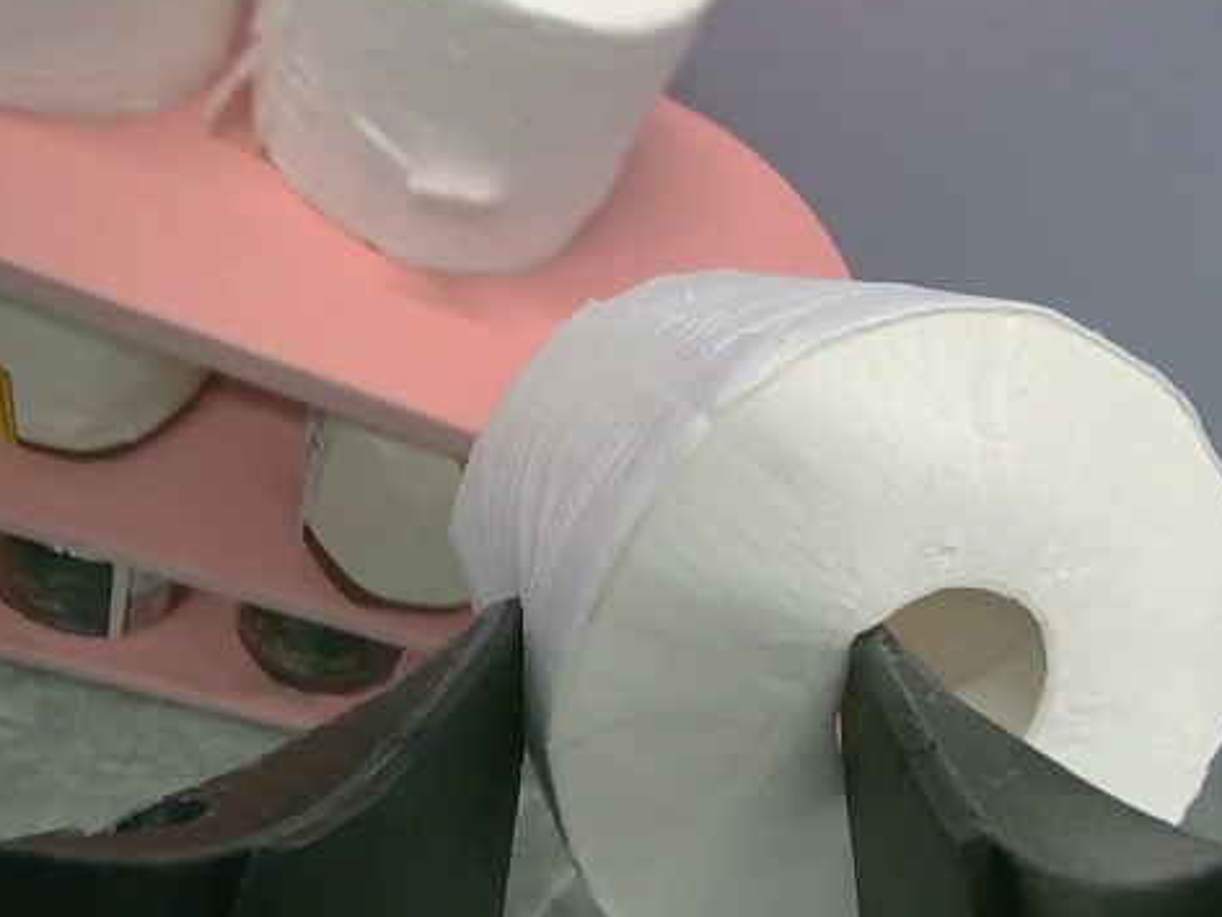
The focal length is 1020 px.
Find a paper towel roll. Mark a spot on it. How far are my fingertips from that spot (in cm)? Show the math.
Where the fingertips would meet: pixel (694, 632), depth ≈ 14.9 cm
Paper towel roll: pixel (733, 472), depth ≈ 11.9 cm
Ahead = object depth - fingertip depth = 11.9 - 14.9 = -3.0 cm
Right of the fingertips ≈ 0.6 cm
Down from the fingertips ≈ -2.2 cm
Distance = √(ahead² + right² + down²) = √((-3.0)² + 0.6² + (-2.2)²) = 3.8 cm
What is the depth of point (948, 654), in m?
0.15
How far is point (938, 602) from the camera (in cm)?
14.7
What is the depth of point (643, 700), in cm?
12.3
